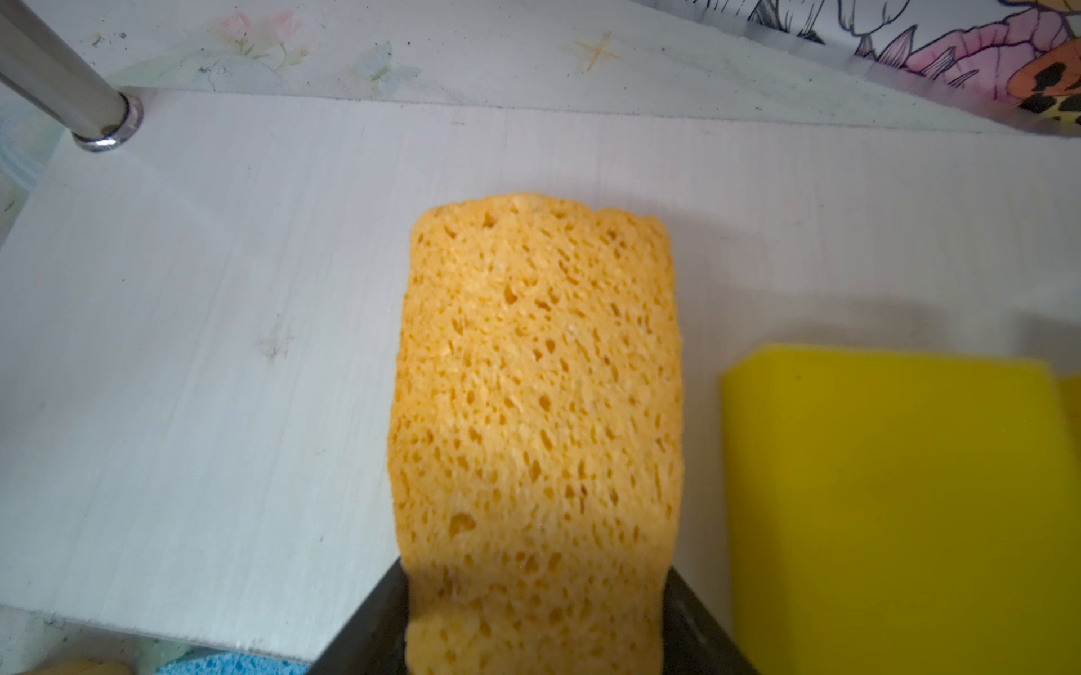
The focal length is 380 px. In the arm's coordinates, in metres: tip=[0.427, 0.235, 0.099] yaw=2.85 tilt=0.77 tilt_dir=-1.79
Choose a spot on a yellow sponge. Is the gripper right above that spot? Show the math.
Yellow sponge: at (902, 472)
Going straight down, the gripper lands at: (526, 574)
Offset right in the picture ~ 0.091 m
Offset up in the picture ~ 0.022 m
Picture right, in the arm's axes = (cos(yaw), sin(yaw)) = (cos(2.85), sin(2.85)) = (-0.958, 0.287)
Picture up, in the arm's axes = (-sin(yaw), cos(yaw)) = (-0.287, -0.958)
Move = offset right * picture right + offset up * picture up = 0.091 * (-0.958, 0.287) + 0.022 * (-0.287, -0.958) = (-0.093, 0.005) m
Target = tip + move = (0.427, 0.235) + (-0.093, 0.005) = (0.334, 0.240) m
Distance to move = sqrt((-0.093)**2 + 0.005**2) = 0.093 m
Lined up (within 0.02 m)? 0.093 >= 0.02, so no
